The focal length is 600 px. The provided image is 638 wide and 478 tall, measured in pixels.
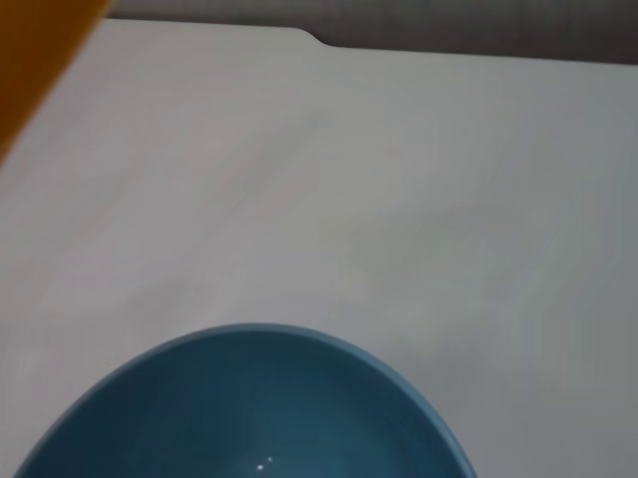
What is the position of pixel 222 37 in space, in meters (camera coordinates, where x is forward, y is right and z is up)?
(0.578, -0.098, 0.194)

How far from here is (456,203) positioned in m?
0.369

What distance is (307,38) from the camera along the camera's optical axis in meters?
0.538

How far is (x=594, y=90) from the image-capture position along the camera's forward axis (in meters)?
0.400

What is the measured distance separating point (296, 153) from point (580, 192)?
19.3 cm

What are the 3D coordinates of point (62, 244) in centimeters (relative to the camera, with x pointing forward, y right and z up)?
(44.1, -19.1, -0.3)

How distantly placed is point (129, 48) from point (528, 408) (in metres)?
0.520

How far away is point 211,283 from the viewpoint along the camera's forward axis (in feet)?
1.238

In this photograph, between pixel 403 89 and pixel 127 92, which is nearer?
pixel 403 89

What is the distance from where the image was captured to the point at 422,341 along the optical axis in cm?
31.4

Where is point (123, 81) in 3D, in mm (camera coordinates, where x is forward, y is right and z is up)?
(573, -191, 150)

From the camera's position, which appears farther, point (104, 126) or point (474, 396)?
point (104, 126)

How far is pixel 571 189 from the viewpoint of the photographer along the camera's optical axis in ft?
1.155

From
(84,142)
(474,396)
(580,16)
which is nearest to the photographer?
(474,396)

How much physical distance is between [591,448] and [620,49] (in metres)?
0.301

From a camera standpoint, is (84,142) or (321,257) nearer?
(321,257)

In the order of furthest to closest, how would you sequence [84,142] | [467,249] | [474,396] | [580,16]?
1. [84,142]
2. [580,16]
3. [467,249]
4. [474,396]

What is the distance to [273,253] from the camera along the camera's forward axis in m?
0.381

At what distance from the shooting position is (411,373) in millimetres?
303

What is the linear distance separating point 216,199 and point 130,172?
0.306 ft

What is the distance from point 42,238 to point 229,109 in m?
0.175

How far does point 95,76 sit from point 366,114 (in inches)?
11.84

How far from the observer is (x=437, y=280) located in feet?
1.103
